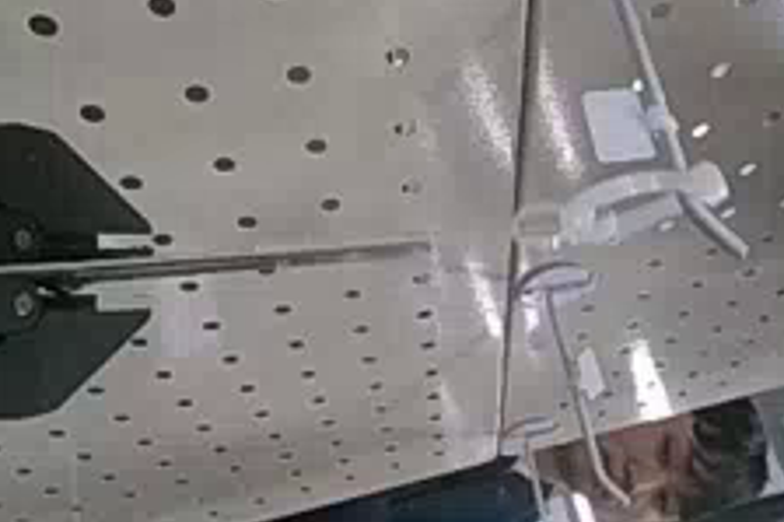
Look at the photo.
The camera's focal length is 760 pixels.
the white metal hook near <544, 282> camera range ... 34 cm
